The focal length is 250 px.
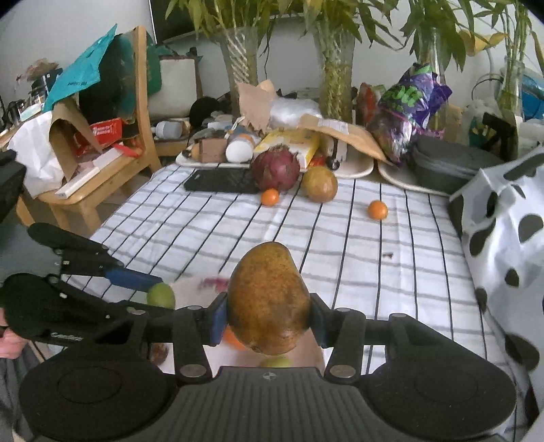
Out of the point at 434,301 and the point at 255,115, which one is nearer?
the point at 434,301

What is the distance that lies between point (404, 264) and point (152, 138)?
3.095ft

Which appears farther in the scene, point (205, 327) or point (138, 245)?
point (138, 245)

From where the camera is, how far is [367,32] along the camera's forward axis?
1.168ft

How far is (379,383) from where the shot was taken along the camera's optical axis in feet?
0.161

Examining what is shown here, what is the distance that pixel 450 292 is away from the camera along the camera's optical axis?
0.244 metres

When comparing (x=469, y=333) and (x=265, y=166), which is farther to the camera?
(x=265, y=166)

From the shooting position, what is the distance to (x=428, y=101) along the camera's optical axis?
35.9 centimetres

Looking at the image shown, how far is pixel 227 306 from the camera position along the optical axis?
0.127m

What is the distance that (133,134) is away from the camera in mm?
807

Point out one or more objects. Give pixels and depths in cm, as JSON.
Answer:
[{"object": "brown mango", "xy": [268, 299], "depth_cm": 11.9}, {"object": "striped table", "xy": [374, 258], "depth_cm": 29.8}]

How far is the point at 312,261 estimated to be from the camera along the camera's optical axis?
0.306 meters

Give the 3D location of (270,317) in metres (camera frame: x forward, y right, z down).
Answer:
(0.115, 0.001, 0.038)

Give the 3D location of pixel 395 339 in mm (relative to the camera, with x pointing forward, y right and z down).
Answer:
(69, 40, 32)

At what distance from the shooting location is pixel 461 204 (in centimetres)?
31.8

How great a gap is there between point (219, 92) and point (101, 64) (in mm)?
567

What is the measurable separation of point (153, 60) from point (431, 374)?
113.5cm

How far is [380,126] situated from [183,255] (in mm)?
426
